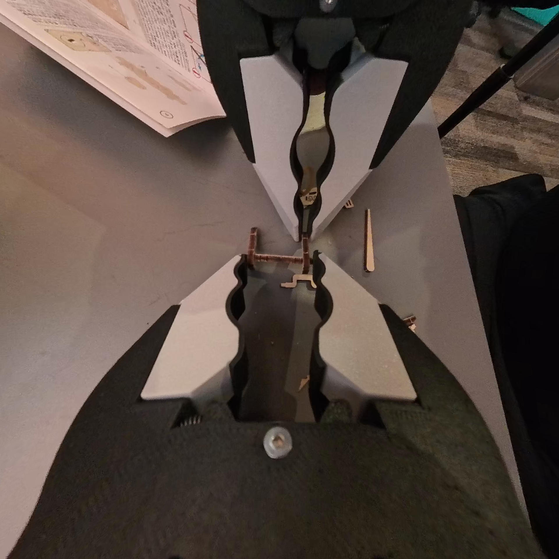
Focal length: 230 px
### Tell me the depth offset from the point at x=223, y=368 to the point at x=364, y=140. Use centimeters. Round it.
4 centimetres

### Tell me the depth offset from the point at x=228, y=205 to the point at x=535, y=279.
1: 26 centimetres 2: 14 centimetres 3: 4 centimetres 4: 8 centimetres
3

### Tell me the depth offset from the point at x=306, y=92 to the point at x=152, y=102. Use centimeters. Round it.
3 centimetres

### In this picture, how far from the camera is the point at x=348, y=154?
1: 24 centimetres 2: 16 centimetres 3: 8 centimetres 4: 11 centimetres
4

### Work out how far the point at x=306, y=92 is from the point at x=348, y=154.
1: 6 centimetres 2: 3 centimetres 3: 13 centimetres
2

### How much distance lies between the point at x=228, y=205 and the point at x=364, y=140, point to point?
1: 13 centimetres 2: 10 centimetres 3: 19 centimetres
2

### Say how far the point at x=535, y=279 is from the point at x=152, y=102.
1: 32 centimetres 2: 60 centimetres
1

